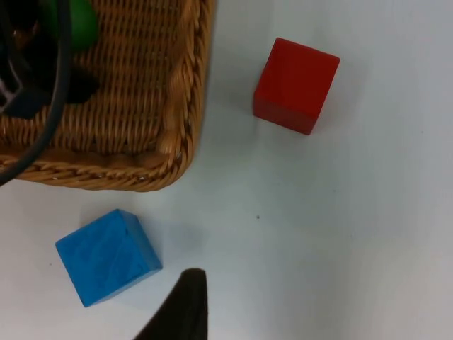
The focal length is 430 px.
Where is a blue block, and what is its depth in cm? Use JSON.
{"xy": [109, 254], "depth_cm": 29.3}
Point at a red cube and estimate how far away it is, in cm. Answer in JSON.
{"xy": [298, 74], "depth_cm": 30.9}
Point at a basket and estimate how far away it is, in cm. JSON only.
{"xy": [129, 139], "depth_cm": 34.3}
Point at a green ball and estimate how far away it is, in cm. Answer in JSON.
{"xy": [83, 18], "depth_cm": 32.6}
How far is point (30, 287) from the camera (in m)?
0.34
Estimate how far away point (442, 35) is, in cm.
35.9
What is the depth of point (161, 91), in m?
0.35
